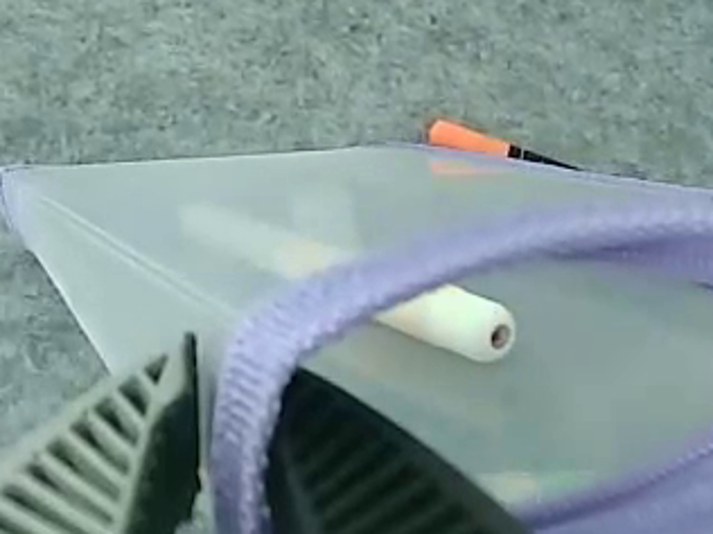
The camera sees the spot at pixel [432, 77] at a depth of 0.354 m.
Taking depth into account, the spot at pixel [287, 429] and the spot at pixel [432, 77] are 0.253 m apart.
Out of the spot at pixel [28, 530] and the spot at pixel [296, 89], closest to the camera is the spot at pixel [28, 530].
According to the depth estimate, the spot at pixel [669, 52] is 0.382 m from the camera.
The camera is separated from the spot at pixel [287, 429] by 0.118 m.
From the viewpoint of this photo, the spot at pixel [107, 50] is 0.328 m away.
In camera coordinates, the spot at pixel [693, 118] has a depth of 0.372 m.
